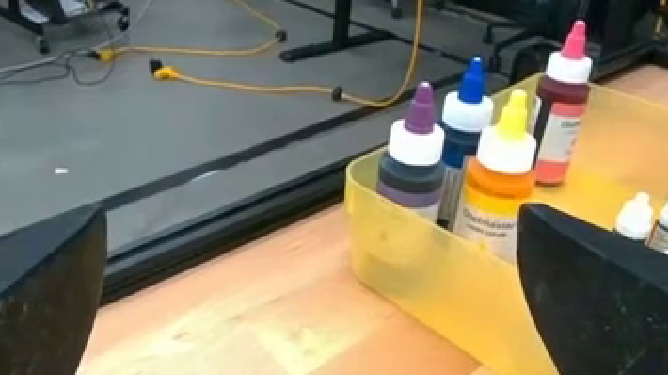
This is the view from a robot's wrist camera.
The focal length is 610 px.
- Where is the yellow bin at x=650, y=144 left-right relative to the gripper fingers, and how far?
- 10.7 in right
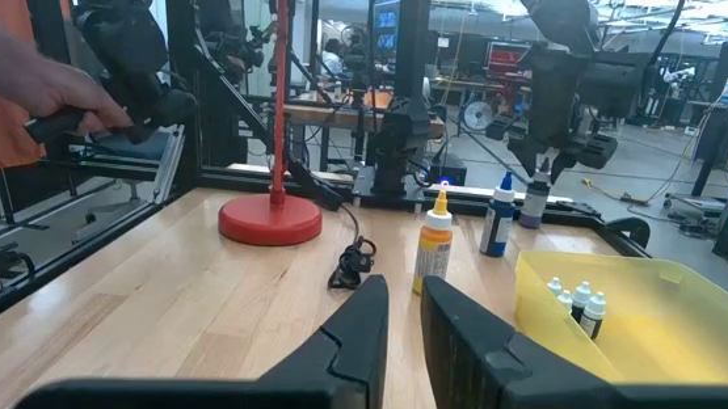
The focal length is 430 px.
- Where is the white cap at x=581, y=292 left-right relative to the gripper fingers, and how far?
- 8.3 in right
